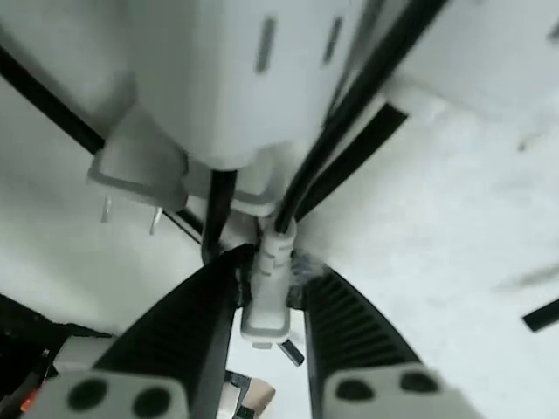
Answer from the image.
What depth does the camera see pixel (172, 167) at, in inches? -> Judging by eye, pixel (172, 167) is 4 in from the camera.
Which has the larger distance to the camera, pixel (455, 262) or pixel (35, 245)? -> From the camera's viewpoint, the farther of pixel (455, 262) and pixel (35, 245) is pixel (35, 245).
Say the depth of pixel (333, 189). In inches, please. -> Pixel (333, 189) appears at a camera distance of 4 in.
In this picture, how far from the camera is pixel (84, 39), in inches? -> Judging by eye, pixel (84, 39) is 3 in from the camera.
